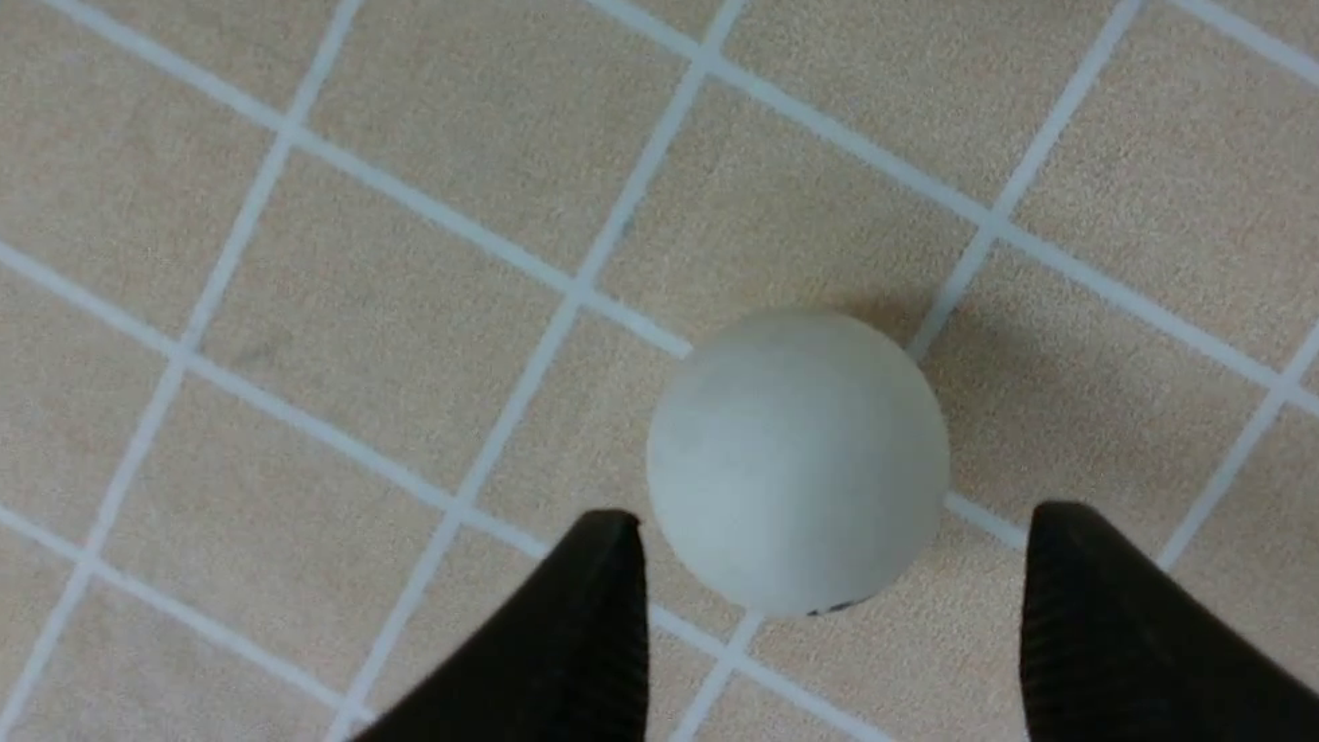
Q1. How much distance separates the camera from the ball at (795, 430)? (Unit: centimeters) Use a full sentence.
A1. In this image, the depth of the ball at (795, 430) is roughly 14.6 centimeters.

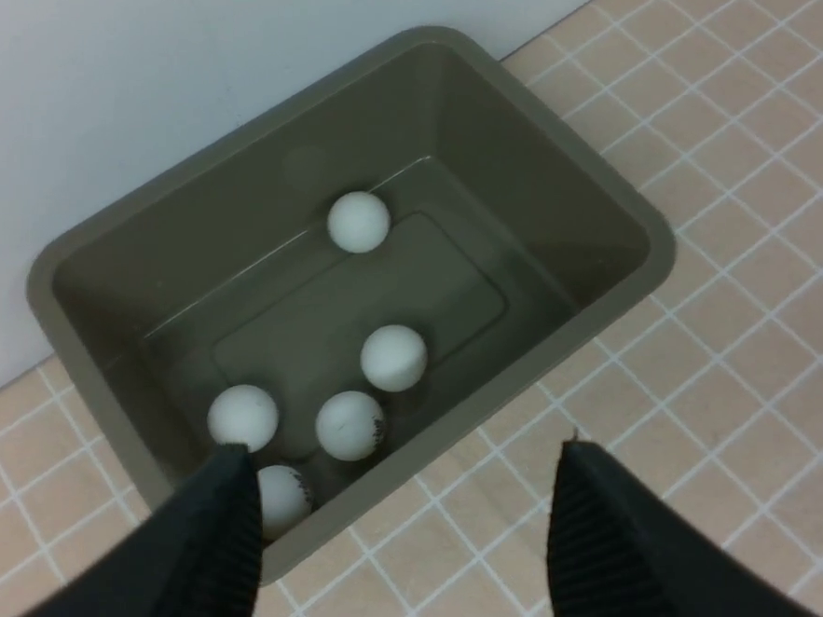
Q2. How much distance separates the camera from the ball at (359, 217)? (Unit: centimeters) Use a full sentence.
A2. In this image, the depth of the ball at (359, 217) is roughly 53.6 centimeters.

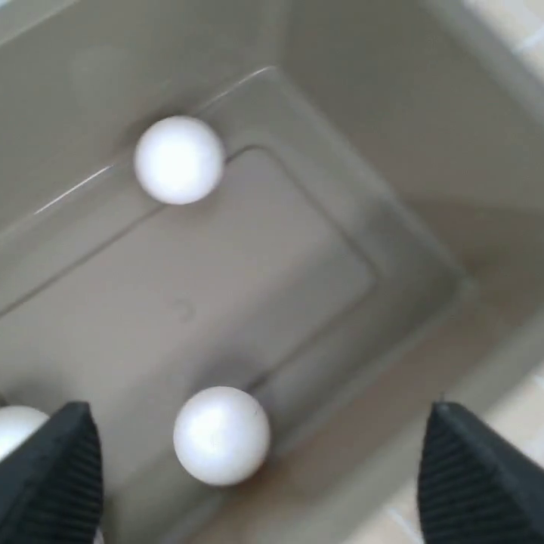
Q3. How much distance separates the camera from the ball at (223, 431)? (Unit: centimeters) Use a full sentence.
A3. In this image, the depth of the ball at (223, 431) is roughly 27.7 centimeters.

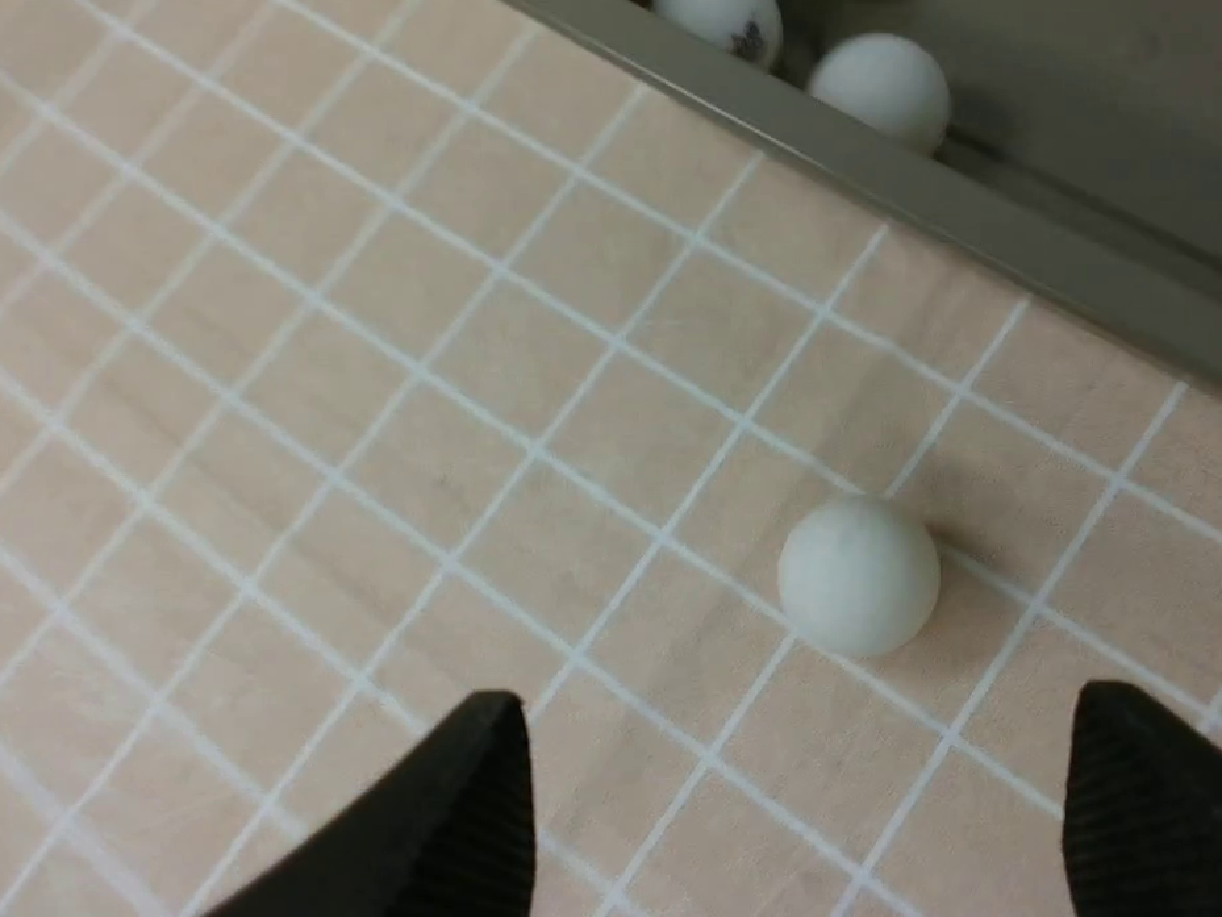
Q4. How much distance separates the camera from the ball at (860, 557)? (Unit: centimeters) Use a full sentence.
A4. In this image, the depth of the ball at (860, 557) is roughly 28.1 centimeters.

